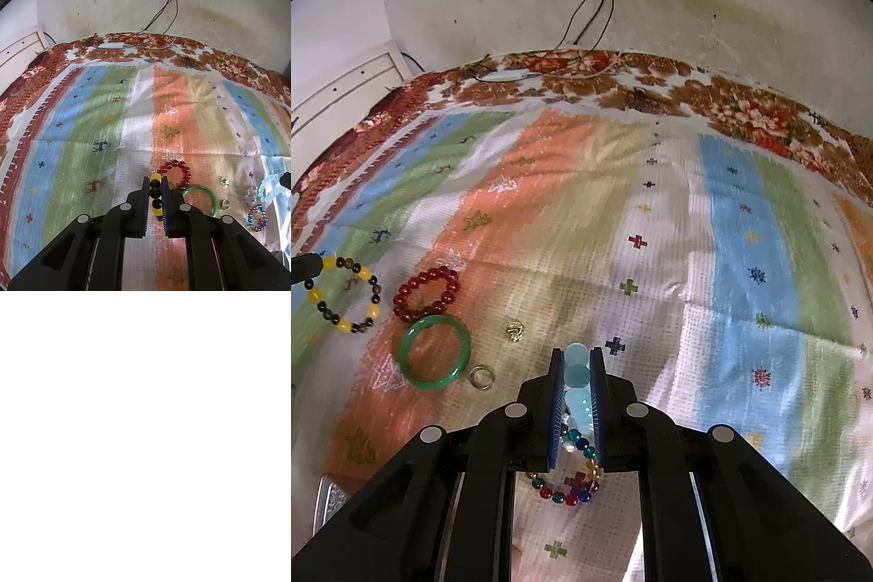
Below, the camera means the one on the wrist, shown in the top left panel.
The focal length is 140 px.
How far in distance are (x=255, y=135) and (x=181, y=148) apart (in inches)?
10.01

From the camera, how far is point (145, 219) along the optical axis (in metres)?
0.072

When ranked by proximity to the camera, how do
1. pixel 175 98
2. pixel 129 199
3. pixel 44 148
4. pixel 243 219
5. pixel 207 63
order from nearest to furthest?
pixel 129 199, pixel 243 219, pixel 44 148, pixel 175 98, pixel 207 63

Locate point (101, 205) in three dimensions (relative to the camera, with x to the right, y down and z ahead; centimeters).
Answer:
(-7.1, 9.4, 19.9)

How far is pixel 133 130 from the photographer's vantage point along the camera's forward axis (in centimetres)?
29.2

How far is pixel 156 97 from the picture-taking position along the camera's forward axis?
372mm

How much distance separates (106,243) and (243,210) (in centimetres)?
26.9

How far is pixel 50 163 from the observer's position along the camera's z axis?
0.761 ft

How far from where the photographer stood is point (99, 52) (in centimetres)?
57.3

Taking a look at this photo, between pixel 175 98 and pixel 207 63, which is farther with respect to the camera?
pixel 207 63

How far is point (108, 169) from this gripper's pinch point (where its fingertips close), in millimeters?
131

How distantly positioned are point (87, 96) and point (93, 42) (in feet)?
1.855

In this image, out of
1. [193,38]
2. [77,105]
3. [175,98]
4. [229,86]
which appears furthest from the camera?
[193,38]

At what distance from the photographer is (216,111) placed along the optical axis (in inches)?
14.20

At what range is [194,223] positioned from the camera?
0.061m

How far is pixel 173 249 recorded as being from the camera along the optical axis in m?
0.163

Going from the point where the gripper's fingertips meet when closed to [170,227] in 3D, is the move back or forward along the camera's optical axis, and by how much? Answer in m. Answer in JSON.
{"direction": "back", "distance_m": 0.065}

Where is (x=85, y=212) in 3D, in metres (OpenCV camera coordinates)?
(-0.097, 0.106, 0.188)

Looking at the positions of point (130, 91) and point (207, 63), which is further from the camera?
point (207, 63)

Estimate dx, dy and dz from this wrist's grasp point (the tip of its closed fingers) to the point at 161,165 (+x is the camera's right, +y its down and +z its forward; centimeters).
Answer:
(2.1, 0.0, 12.2)

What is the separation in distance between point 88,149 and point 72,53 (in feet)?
2.251

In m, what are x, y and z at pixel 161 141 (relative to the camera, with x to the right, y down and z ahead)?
(0.033, -0.009, 0.285)

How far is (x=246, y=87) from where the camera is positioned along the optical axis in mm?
525

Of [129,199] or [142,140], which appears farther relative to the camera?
[142,140]

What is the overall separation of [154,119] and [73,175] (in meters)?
0.216

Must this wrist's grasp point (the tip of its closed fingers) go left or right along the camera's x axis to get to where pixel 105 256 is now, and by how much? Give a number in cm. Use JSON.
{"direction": "left", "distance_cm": 2.6}

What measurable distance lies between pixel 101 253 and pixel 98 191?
18.3cm
